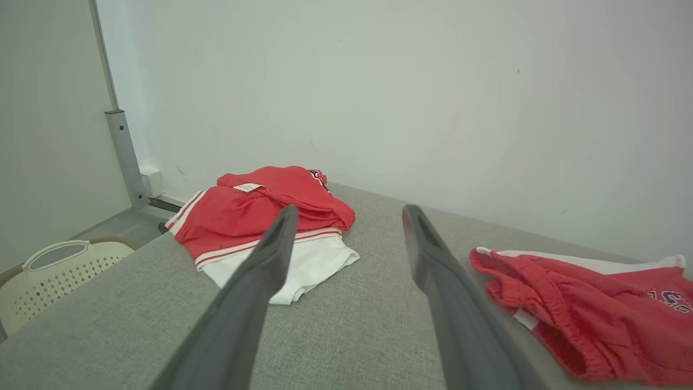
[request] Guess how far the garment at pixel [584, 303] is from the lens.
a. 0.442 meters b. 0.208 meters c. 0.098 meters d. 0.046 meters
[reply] b.
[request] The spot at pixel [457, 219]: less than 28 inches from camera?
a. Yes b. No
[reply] a.
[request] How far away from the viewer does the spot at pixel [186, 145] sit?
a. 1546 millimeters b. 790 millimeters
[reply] b.
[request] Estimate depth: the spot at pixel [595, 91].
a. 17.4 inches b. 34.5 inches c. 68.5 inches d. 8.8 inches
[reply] a.
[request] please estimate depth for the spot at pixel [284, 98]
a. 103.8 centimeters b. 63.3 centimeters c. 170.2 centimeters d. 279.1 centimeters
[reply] b.
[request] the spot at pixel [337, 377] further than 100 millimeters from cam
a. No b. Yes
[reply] b.
